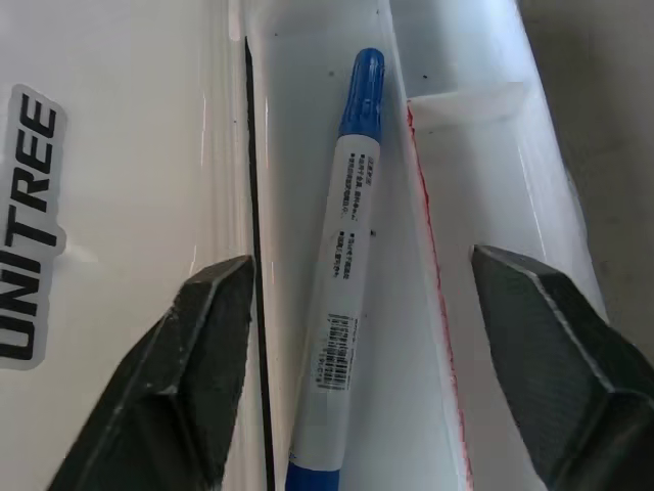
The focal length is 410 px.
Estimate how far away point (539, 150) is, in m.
0.124
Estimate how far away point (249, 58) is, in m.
0.133
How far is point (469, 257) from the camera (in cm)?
11.7
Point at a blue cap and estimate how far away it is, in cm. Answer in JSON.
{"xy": [362, 117], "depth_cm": 12.7}
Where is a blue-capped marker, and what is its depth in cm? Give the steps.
Location: (337, 299)
Endpoints: (317, 267), (365, 274)
Apparent size = sqrt((365 - 317)^2 + (274 - 267)^2) = 49 px
Actual size: about 1.3 cm
Depth = focal length * actual size / apparent size = 410 * 1.3 / 49 = 10.9 cm
